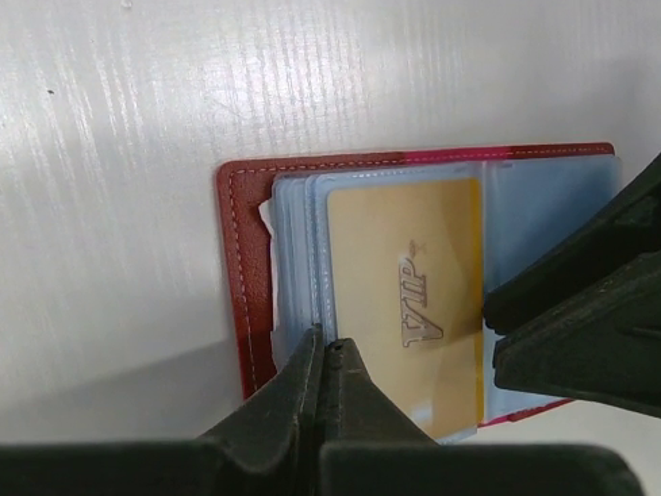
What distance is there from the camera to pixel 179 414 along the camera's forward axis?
0.479 ft

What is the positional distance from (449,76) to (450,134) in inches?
0.72

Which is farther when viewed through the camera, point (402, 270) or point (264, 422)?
point (402, 270)

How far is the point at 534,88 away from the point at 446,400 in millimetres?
116

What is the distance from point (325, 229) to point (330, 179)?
0.54 inches

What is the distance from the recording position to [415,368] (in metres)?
0.163

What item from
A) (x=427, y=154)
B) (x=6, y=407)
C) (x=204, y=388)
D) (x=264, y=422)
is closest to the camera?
(x=264, y=422)

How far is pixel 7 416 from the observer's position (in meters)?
0.128

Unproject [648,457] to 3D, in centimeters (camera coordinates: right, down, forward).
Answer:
(16.3, 10.8, 25.5)

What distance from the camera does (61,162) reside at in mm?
128

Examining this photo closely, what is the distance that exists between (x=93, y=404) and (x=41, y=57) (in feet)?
0.275

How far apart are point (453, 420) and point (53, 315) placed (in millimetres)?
123

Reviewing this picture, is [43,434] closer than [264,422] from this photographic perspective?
No

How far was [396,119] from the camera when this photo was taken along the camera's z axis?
167mm

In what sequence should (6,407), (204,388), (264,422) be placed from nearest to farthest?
(264,422)
(6,407)
(204,388)

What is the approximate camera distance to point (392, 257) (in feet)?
0.510

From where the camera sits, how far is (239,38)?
5.65 inches

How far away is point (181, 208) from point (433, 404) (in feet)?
0.322

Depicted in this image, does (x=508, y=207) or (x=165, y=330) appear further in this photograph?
(x=508, y=207)

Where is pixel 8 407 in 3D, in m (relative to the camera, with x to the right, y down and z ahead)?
(-0.077, 0.038, 0.128)

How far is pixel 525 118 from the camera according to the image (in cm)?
19.1

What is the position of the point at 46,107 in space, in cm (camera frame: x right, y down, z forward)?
(-6.5, -3.2, 12.6)

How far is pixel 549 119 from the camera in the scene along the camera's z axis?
0.196m
